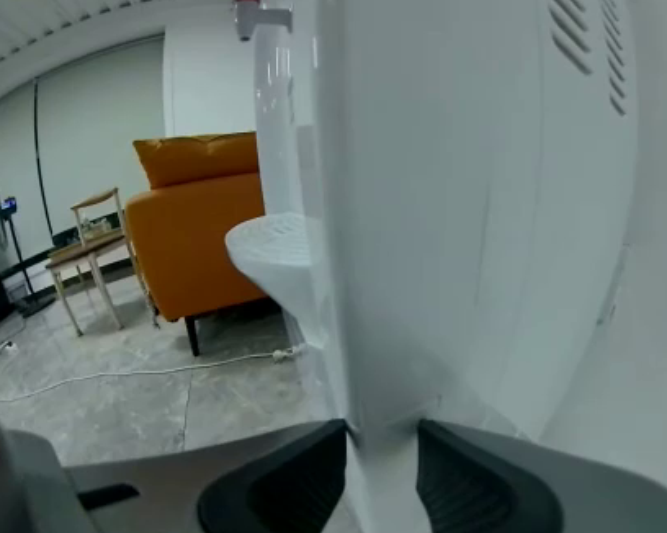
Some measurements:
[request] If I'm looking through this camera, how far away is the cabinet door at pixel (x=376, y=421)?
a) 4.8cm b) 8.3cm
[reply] b
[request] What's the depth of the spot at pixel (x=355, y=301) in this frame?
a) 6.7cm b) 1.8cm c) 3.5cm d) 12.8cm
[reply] a
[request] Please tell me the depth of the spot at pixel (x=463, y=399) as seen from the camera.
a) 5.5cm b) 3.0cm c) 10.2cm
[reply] c
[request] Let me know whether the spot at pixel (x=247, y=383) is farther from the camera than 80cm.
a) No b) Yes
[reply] a
